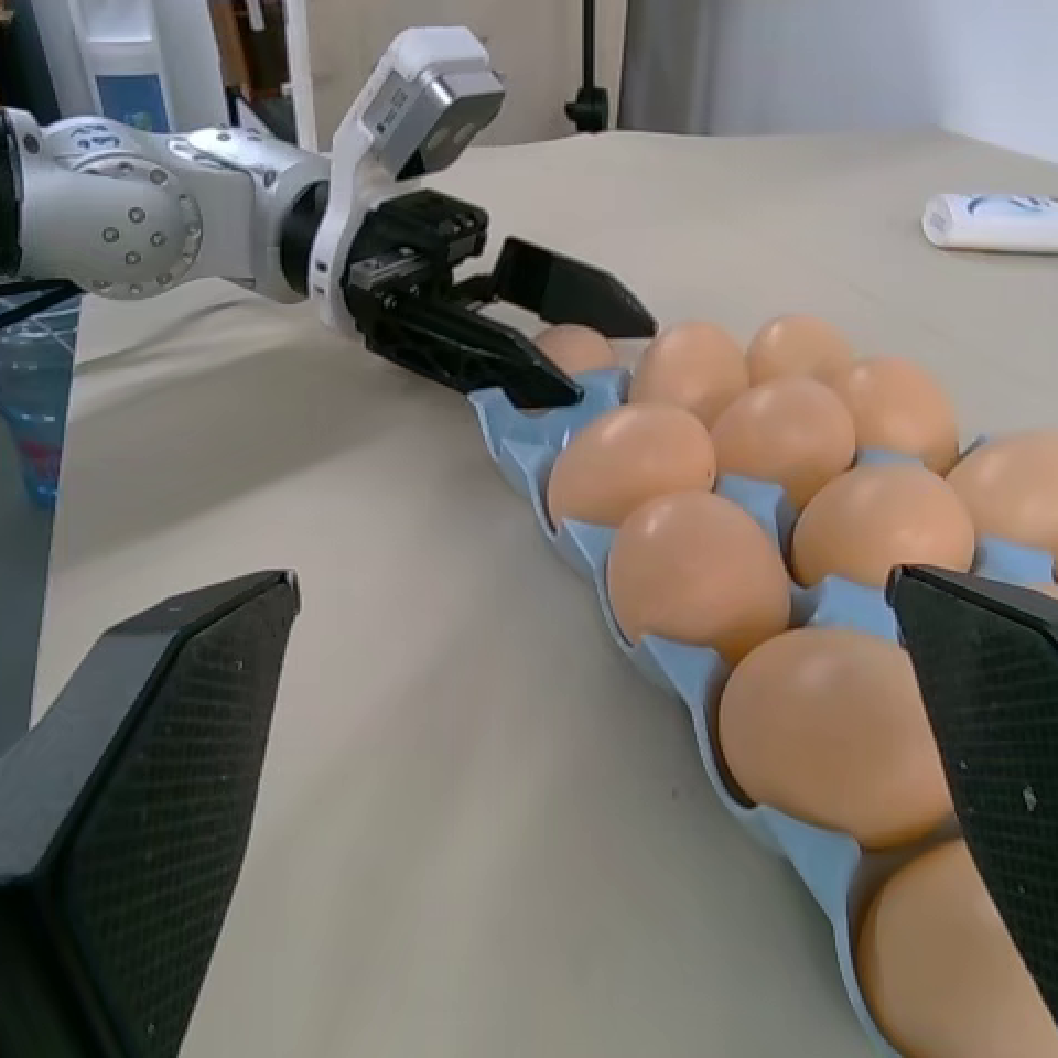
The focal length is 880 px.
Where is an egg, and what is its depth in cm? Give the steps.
Pixel: (695, 574)
Endpoints: (608, 554), (787, 592)
Apparent size = √((787 - 608)² + (592 - 554)²) = 183 px
Actual size ≈ 4.4 cm
Depth = focal length · actual size / apparent size = 880 · 4.4 / 183 = 21.2 cm
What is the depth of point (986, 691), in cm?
8.4
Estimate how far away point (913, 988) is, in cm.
14.6
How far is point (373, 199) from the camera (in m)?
0.330
